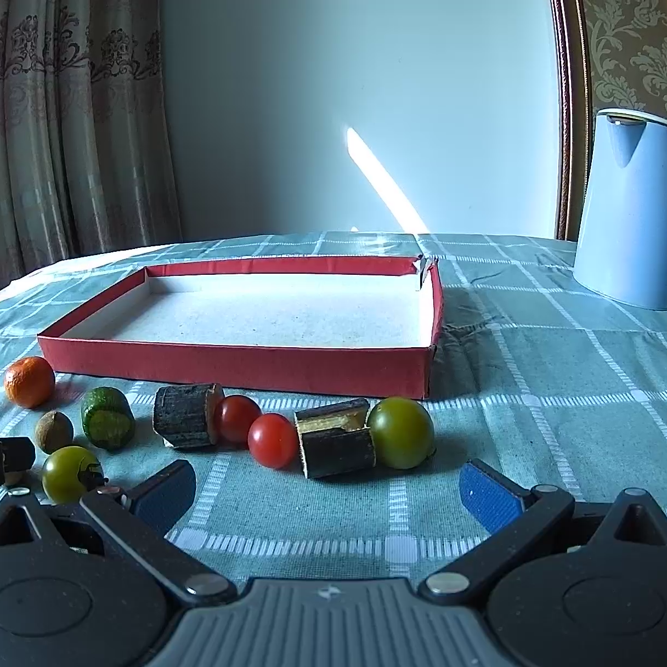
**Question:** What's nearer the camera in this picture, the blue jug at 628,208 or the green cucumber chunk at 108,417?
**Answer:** green cucumber chunk

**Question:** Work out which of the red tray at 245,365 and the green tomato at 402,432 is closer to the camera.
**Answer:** green tomato

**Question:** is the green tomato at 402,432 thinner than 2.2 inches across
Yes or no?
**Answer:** Yes.

